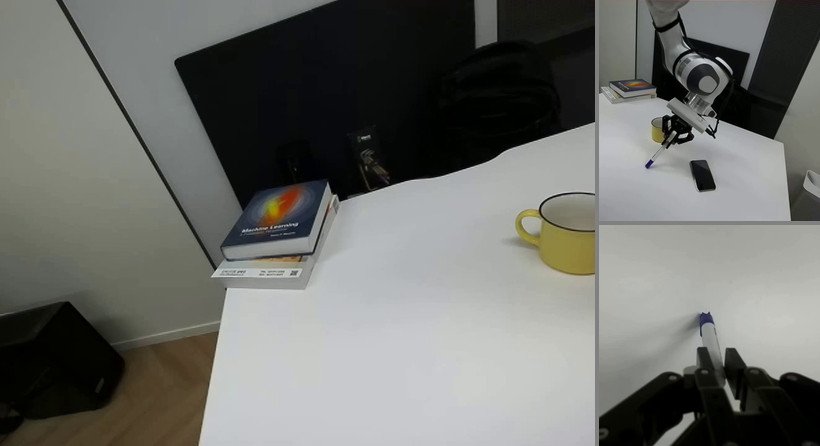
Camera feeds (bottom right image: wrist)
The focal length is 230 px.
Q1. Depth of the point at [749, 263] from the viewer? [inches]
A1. 12.4

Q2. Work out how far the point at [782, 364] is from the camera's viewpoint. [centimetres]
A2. 35.7

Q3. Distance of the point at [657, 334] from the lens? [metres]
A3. 0.253

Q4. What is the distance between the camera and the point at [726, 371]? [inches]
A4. 6.5

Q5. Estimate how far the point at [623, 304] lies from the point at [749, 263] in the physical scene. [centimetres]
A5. 17.7

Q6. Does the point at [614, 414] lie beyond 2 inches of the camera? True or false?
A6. True.

